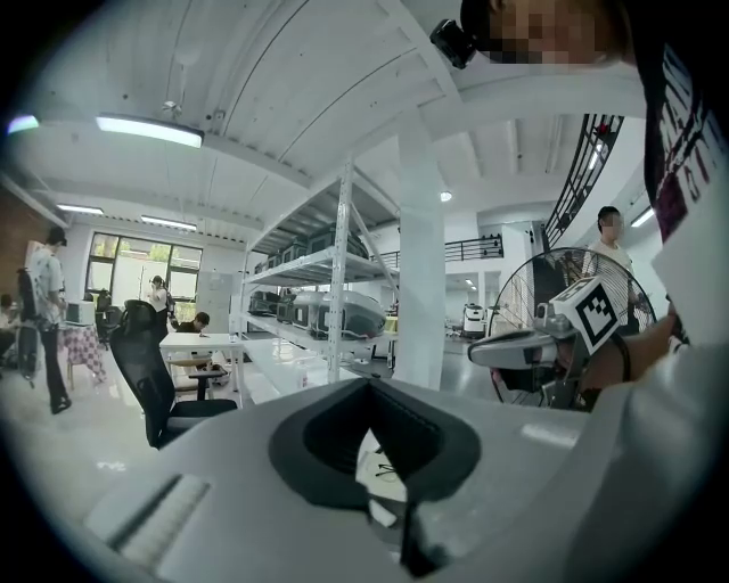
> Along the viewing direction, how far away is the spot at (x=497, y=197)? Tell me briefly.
5.16 metres.
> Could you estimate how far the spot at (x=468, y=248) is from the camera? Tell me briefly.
Its depth is about 5.98 metres.
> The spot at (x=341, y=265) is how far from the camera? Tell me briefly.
Close to 0.70 metres.
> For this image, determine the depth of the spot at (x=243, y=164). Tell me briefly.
Around 1.42 metres.
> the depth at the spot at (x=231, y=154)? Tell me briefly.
Its depth is about 1.25 metres.
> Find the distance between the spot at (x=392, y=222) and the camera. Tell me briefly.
The camera is 1.23 metres from the spot at (x=392, y=222).
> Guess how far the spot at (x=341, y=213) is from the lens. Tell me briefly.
Around 0.72 metres.
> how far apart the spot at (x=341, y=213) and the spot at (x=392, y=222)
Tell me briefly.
About 0.62 metres apart.
